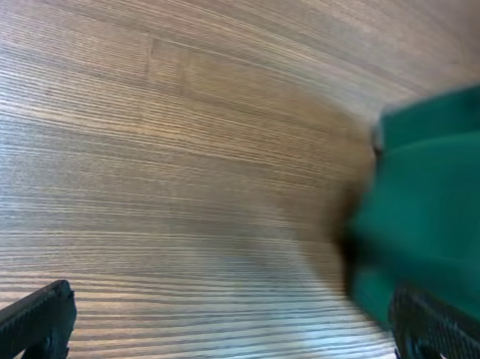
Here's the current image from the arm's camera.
Operator: how much further forward from the gripper tips to the green garment near x=453, y=221
Round it.
Robot: Approximately 15 centimeters
Operator: Does the green garment near x=453, y=221 lie left or right of the jaws?
Robot: Right
